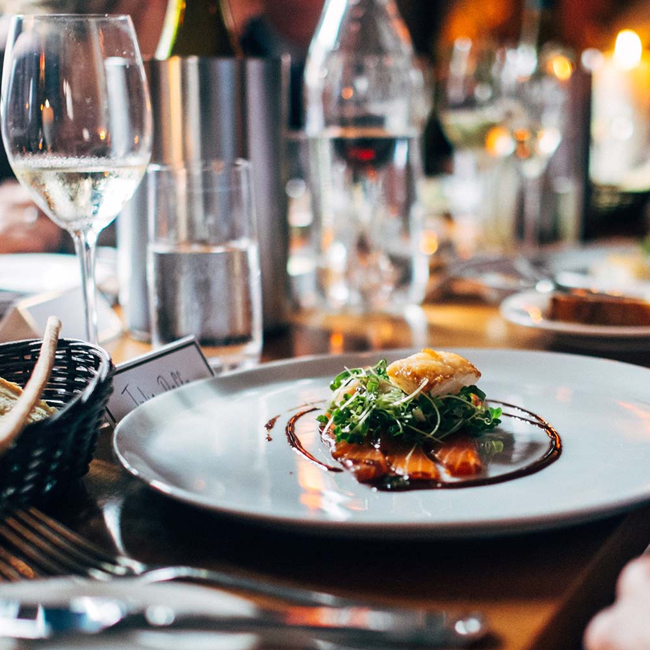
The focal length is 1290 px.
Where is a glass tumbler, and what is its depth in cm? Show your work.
Pixel: (205, 259)
Opposite edges: (192, 164), (219, 370)
Span in pixels = √((219 − 192)² + (370 − 164)²) = 208 px
Real span ≈ 12.3 cm
Depth = focal length × real span / span in pixels = 1290 × 12.3 / 208 = 76.3 cm
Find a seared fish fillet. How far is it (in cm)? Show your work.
Pixel: (433, 372)
Opposite edges: (386, 371), (480, 373)
Span in pixels = √((480 − 386)² + (373 − 371)²) = 94 px
Real span ≈ 4.5 cm
Depth = focal length × real span / span in pixels = 1290 × 4.5 / 94 = 61.8 cm
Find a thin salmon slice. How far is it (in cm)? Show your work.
Pixel: (358, 458)
Opposite edges: (322, 437), (385, 474)
Span in pixels = √((385 − 322)² + (474 − 437)²) = 73 px
Real span ≈ 3.2 cm
Depth = focal length × real span / span in pixels = 1290 × 3.2 / 73 = 56.5 cm
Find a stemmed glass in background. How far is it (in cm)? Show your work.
Pixel: (476, 138)
Opposite edges: (467, 39), (484, 247)
Span in pixels = √((484 − 467)² + (247 − 39)²) = 209 px
Real span ≈ 21.7 cm
Depth = focal length × real span / span in pixels = 1290 × 21.7 / 209 = 133.9 cm
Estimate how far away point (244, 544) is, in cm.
51.3
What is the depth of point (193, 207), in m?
0.76
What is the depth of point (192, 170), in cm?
75.5
